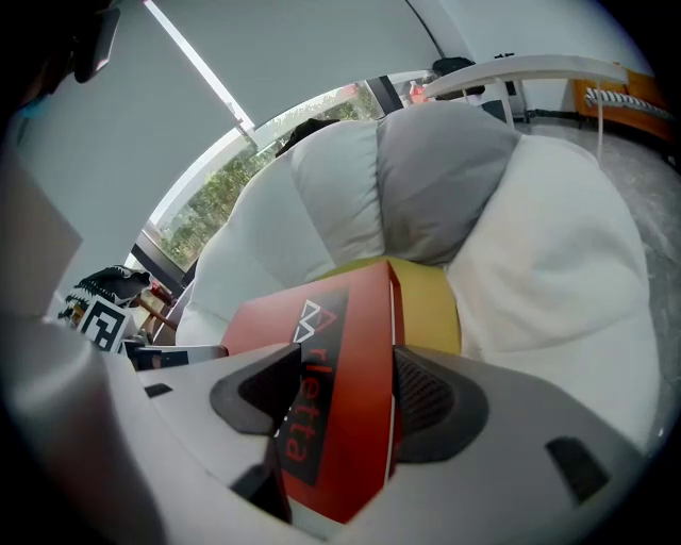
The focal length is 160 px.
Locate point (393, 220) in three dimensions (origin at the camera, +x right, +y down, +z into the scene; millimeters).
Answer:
(84, -81, 271)

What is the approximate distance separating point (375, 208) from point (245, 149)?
86.0cm

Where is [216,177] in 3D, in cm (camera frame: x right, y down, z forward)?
(-69.4, -48.2, 66.2)

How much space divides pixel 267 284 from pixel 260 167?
75.0cm

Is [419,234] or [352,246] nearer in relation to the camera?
[419,234]

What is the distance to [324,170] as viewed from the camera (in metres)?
0.314

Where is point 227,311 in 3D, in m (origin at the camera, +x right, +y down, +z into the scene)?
(-0.299, 0.113, 0.347)

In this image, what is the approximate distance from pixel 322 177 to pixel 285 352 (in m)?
0.339

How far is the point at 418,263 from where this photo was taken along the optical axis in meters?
0.252

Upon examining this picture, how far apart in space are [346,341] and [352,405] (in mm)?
37

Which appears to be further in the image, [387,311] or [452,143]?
[452,143]

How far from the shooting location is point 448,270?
210 mm

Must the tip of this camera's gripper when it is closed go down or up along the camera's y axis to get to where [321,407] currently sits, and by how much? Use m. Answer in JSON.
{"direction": "down", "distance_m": 0.026}

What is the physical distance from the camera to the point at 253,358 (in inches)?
2.53

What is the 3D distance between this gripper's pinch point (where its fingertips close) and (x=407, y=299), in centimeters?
14.2

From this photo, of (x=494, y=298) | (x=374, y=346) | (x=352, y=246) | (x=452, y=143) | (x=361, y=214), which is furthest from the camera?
(x=352, y=246)

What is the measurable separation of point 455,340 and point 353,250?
257 mm

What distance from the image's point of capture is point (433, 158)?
0.616ft

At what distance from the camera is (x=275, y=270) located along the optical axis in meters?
0.383

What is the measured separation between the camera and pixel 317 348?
9.8cm

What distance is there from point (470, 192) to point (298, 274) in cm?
36.7

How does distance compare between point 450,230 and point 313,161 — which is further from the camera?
point 313,161

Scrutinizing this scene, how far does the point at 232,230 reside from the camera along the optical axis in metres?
0.391

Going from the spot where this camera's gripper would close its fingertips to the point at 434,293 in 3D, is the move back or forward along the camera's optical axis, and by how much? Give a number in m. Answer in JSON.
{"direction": "forward", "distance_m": 0.088}

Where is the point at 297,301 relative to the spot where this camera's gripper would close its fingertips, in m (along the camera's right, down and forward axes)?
(-0.032, -0.024, 0.020)

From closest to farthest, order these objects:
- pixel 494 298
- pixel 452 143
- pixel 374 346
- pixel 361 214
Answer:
1. pixel 374 346
2. pixel 494 298
3. pixel 452 143
4. pixel 361 214

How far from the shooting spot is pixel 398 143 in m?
0.226
